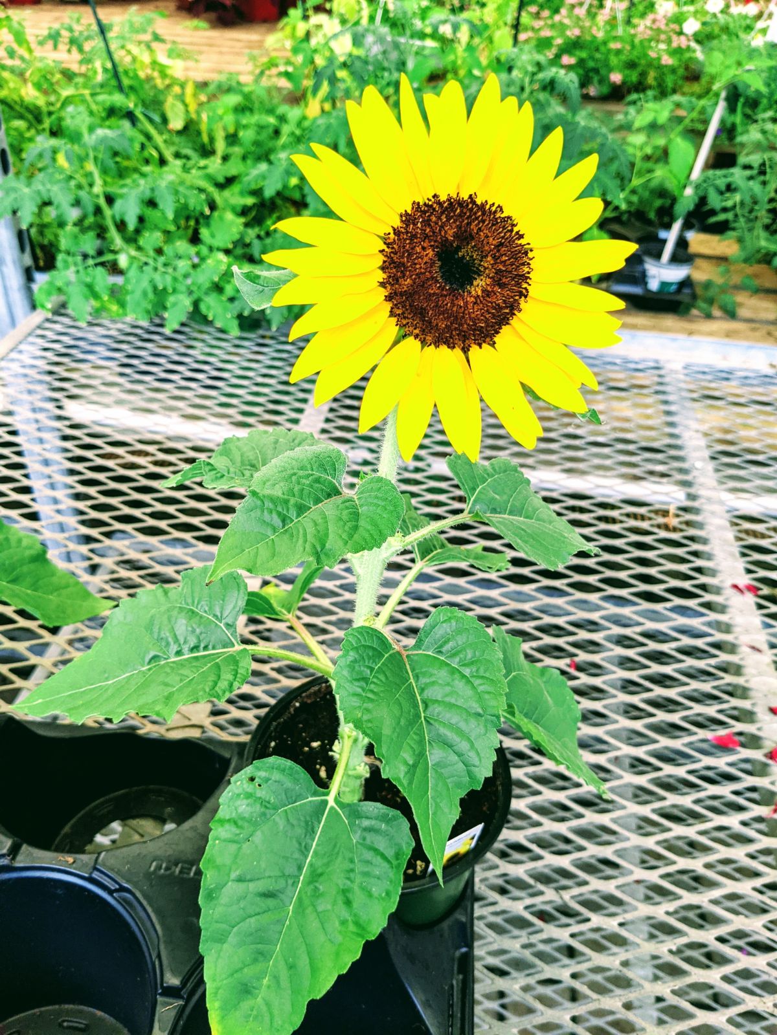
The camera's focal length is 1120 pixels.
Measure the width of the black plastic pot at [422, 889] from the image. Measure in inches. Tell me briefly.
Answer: Width-wise, the black plastic pot at [422, 889] comes in at 6 inches.
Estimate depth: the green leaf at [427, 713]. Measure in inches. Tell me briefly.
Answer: The green leaf at [427, 713] has a depth from the camera of 21 inches.
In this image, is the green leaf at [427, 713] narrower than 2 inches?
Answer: no
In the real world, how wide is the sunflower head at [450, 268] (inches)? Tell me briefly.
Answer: The true width of the sunflower head at [450, 268] is 7 inches.
